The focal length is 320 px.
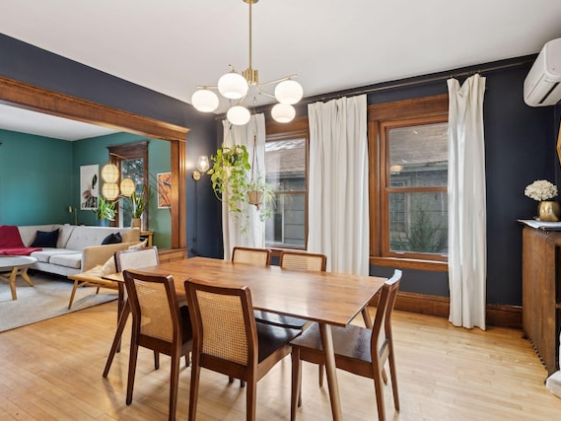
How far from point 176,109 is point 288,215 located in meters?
2.11

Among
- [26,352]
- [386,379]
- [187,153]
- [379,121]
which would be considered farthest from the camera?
[187,153]

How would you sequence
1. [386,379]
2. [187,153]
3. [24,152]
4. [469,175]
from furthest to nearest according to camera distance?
1. [24,152]
2. [187,153]
3. [469,175]
4. [386,379]

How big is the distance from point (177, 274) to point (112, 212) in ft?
15.4

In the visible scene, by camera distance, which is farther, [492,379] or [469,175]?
[469,175]

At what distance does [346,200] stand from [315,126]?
1024 mm

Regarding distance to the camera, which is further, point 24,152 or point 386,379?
point 24,152

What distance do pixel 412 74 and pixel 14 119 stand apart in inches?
248

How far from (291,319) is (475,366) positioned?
1488 millimetres

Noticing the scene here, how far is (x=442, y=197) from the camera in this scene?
362 centimetres

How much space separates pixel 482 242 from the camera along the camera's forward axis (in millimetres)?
3206

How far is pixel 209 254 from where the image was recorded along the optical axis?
16.3ft

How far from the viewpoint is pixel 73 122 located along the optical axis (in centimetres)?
567

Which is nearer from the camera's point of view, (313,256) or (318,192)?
(313,256)

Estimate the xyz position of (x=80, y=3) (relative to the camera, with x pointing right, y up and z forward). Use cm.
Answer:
(-142, 147, 229)

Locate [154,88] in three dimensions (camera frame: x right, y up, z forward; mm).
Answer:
(-1551, 1502, 3967)

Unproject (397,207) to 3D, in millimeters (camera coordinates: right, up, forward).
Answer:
(1398, 35, 3852)

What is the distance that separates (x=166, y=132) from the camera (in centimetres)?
425

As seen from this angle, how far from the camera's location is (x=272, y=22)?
253cm

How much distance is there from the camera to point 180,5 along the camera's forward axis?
232 cm

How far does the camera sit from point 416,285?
368 cm

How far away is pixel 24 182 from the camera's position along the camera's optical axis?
255 inches

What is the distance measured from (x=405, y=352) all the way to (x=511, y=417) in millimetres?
885
